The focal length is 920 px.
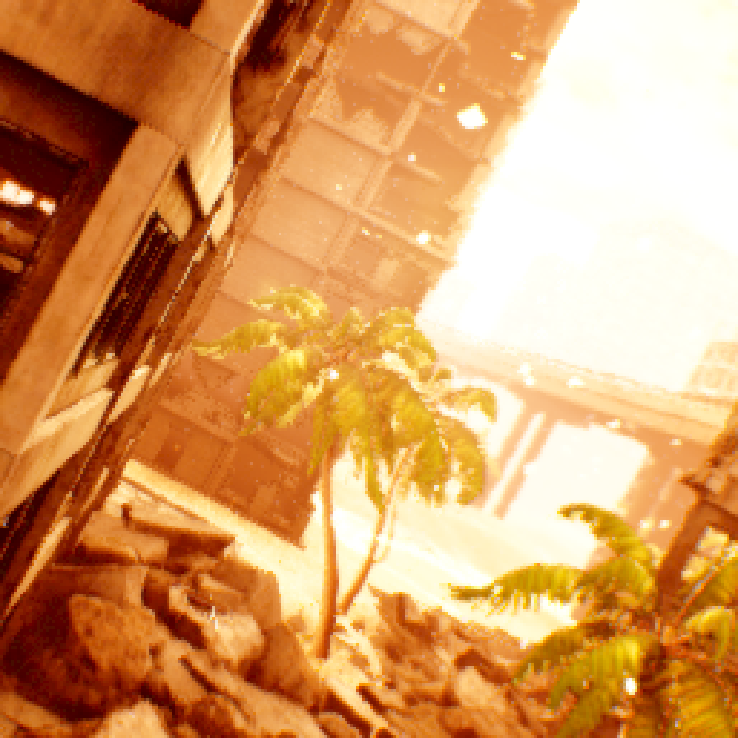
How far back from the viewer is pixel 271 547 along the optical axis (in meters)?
41.9

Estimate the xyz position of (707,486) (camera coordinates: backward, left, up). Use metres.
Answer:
(-23.00, -7.39, -2.61)

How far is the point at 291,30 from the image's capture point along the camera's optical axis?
10.5 metres

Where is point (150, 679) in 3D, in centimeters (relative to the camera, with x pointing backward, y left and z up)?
(-1743, 428, -594)

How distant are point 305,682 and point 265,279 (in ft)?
84.5

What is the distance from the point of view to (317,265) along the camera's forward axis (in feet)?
144

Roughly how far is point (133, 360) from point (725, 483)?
1657 cm

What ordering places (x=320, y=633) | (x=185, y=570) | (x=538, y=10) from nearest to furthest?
1. (x=185, y=570)
2. (x=320, y=633)
3. (x=538, y=10)

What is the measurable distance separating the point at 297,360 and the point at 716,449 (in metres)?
11.4

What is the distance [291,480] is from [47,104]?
39640 millimetres

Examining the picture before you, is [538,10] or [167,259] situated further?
[538,10]

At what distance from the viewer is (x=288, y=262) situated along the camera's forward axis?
145 ft

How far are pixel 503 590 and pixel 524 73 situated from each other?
1494 inches

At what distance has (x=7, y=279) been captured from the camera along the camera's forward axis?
1135cm

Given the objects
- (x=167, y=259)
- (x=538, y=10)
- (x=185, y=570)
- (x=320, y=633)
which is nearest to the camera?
(x=167, y=259)

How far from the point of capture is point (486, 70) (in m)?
54.7

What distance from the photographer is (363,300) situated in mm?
44737

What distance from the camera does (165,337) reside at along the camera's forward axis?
15616 mm

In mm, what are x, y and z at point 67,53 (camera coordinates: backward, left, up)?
(-5704, 1994, 2087)

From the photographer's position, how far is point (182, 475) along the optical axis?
44.0 meters

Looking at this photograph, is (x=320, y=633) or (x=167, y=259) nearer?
(x=167, y=259)

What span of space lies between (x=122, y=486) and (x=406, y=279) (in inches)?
941
